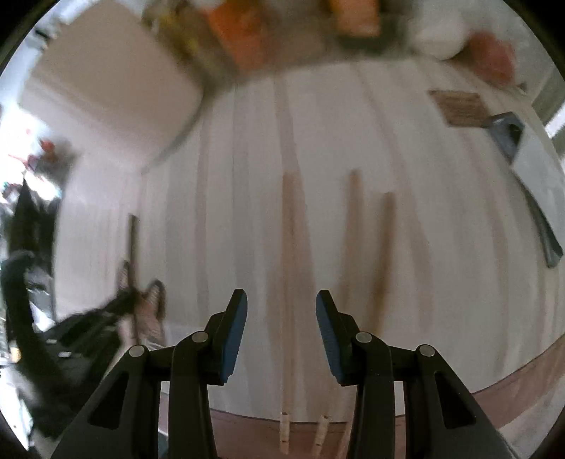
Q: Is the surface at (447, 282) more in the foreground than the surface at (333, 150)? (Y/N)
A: Y
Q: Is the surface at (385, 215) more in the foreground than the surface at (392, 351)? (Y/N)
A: N
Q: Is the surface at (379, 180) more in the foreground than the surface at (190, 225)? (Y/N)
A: Y
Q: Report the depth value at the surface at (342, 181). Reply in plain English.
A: The depth at the surface at (342, 181) is 5.6 in.
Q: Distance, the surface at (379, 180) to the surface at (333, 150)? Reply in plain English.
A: The segment joining the surface at (379, 180) and the surface at (333, 150) has a length of 1.6 in.
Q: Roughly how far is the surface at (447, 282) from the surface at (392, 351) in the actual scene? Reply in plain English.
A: The Euclidean distance from the surface at (447, 282) to the surface at (392, 351) measures 3.3 in.
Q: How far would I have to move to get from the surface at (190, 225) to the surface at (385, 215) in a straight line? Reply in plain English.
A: The segment joining the surface at (190, 225) and the surface at (385, 215) has a length of 5.9 in.
